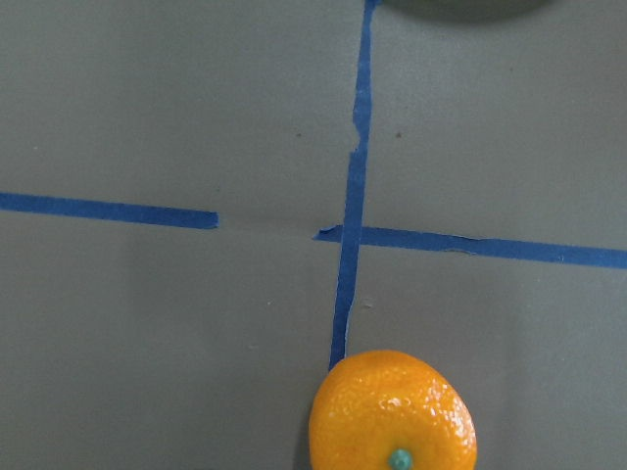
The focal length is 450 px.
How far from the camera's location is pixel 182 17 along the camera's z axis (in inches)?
10.18

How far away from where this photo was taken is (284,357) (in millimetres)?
240

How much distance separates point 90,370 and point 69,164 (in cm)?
11.3

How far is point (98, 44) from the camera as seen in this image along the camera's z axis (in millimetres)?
257

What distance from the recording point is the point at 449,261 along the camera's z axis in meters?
0.245

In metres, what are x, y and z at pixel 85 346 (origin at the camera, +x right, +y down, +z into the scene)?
(-0.122, 0.060, 0.242)

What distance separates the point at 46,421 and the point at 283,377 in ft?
0.417

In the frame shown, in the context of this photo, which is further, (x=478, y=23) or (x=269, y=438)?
(x=478, y=23)

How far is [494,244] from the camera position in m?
0.245

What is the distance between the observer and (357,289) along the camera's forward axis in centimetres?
24.3

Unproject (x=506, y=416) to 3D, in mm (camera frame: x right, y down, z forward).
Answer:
(101, 96, 237)

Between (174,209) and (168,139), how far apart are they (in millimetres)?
39

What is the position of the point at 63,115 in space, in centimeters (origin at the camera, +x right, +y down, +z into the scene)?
(-14.1, -6.6, 25.3)

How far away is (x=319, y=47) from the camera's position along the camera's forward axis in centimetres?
25.6

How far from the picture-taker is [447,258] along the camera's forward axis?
0.245 metres

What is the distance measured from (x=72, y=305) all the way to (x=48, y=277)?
0.80 inches

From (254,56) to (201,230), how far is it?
0.337 feet

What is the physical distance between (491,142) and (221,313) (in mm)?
175

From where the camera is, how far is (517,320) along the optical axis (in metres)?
0.242
